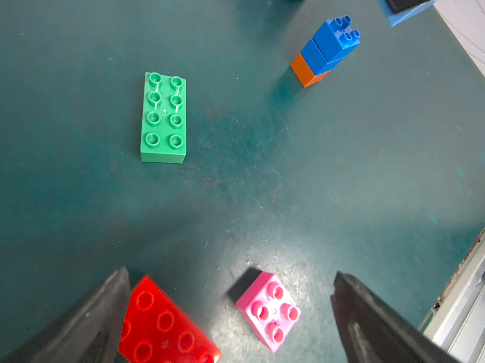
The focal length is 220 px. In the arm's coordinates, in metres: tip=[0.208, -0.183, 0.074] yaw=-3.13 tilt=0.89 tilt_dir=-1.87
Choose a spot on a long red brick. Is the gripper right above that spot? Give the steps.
Long red brick: at (160, 325)
Going straight down, the gripper lands at: (200, 275)
Gap right in the image ≈ -0.025 m
Gap up in the image ≈ -0.022 m
Image right, in the arm's axes = (cos(yaw), sin(yaw)) = (cos(-3.13), sin(-3.13)) = (-1.000, -0.012)
Image up, in the arm's axes = (-sin(yaw), cos(yaw)) = (0.012, -1.000)
Move = gap right * image right + gap up * image up = -0.025 * (-1.000, -0.012) + (-0.022) * (0.012, -1.000) = (0.025, 0.022) m
Target = tip + move = (0.208, -0.183) + (0.025, 0.022) = (0.233, -0.161) m
Length of the move = sqrt(0.025^2 + 0.022^2) = 0.033 m
Lined up (within 0.02 m)? 0.033 >= 0.02, so no
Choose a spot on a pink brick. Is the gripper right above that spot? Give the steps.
Pink brick: at (268, 310)
Going straight down, the gripper lands at: (200, 275)
Gap right in the image ≈ 0.041 m
Gap up in the image ≈ -0.019 m
Image right, in the arm's axes = (cos(yaw), sin(yaw)) = (cos(-3.13), sin(-3.13)) = (-1.000, -0.012)
Image up, in the arm's axes = (-sin(yaw), cos(yaw)) = (0.012, -1.000)
Move = gap right * image right + gap up * image up = 0.041 * (-1.000, -0.012) + (-0.019) * (0.012, -1.000) = (-0.041, 0.019) m
Target = tip + move = (0.208, -0.183) + (-0.041, 0.019) = (0.167, -0.164) m
Length of the move = sqrt((-0.041)^2 + 0.019^2) = 0.045 m
Lined up (within 0.02 m)? 0.045 >= 0.02, so no
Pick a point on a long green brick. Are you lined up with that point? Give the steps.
Long green brick: at (163, 119)
Going straight down, the gripper lands at: (200, 275)
Gap right in the image ≈ -0.036 m
Gap up in the image ≈ 0.099 m
Image right, in the arm's axes = (cos(yaw), sin(yaw)) = (cos(-3.13), sin(-3.13)) = (-1.000, -0.012)
Image up, in the arm's axes = (-sin(yaw), cos(yaw)) = (0.012, -1.000)
Move = gap right * image right + gap up * image up = -0.036 * (-1.000, -0.012) + 0.099 * (0.012, -1.000) = (0.037, -0.099) m
Target = tip + move = (0.208, -0.183) + (0.037, -0.099) = (0.245, -0.282) m
Length of the move = sqrt(0.037^2 + (-0.099)^2) = 0.106 m
Lined up (within 0.02 m)? 0.106 >= 0.02, so no
